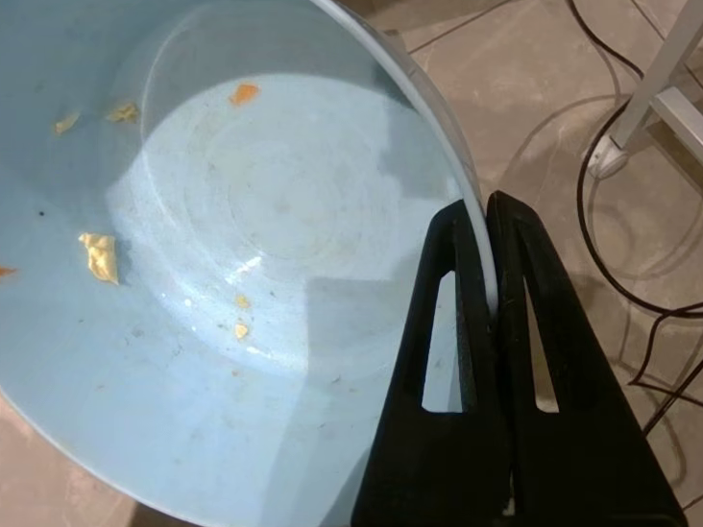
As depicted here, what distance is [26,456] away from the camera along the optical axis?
2.431ft

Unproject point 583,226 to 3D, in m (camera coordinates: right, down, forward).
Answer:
(0.269, -0.043, 0.689)

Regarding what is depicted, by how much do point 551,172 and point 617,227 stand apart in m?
0.101

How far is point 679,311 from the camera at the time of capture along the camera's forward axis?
648 millimetres

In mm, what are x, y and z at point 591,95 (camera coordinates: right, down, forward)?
(296, -207, 727)

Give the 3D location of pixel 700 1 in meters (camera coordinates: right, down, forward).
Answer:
(0.260, -0.196, 0.425)

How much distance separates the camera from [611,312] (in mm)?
663

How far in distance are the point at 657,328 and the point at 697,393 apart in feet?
0.262

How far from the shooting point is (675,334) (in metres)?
0.648

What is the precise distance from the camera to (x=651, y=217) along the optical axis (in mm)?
678

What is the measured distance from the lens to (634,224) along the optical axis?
68.0 cm

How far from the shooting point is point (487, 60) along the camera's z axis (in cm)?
76.1

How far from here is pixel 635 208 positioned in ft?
2.242

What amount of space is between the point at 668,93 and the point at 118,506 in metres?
0.710

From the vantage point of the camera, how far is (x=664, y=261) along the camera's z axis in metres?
0.664
